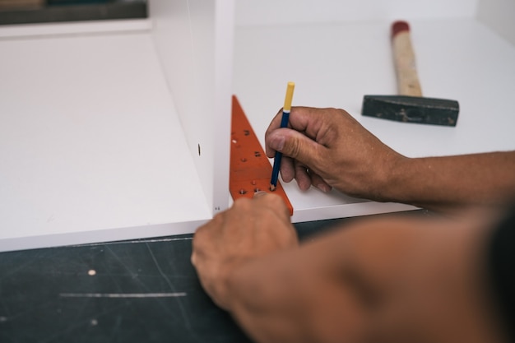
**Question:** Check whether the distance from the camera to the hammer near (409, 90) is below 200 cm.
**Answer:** yes

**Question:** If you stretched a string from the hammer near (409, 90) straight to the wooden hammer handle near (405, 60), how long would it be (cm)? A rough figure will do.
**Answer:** 11 cm

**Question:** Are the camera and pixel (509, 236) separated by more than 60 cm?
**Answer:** yes

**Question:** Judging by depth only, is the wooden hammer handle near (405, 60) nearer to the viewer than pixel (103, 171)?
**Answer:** no

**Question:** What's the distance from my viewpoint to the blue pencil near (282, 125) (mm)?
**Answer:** 1120 mm

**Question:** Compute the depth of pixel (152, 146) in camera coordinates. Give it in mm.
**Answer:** 1231 mm

